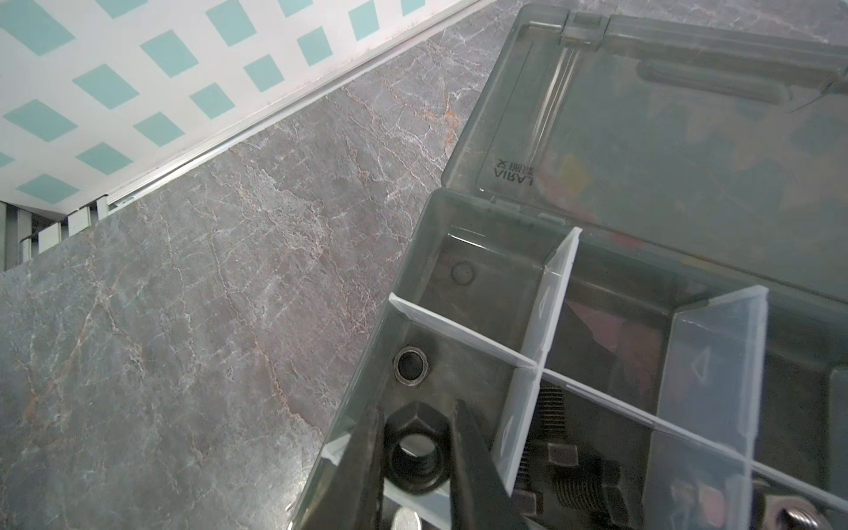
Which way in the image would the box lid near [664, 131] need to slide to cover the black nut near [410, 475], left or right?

left

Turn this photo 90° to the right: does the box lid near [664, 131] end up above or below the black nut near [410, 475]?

below

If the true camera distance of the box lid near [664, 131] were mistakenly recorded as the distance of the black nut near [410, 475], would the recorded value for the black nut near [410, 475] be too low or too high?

too high

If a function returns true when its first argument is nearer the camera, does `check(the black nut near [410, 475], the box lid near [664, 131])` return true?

yes

